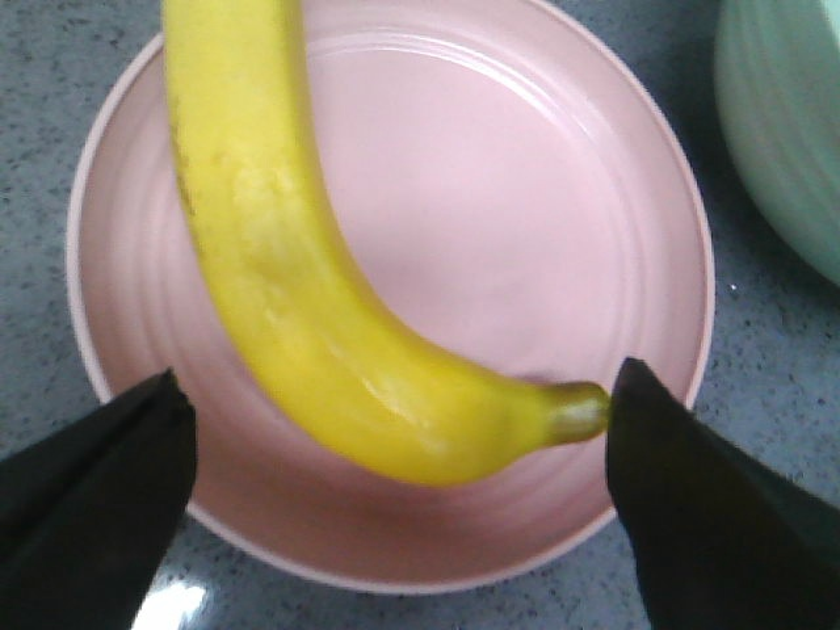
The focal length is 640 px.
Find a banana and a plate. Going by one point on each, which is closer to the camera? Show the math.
Banana: at (302, 303), depth ~ 16.1 cm
Plate: at (526, 197), depth ~ 22.7 cm
Comparison: 16.1 < 22.7
Closer: banana
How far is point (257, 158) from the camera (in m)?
0.16
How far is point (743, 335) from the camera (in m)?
0.24
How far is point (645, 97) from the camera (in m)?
0.23
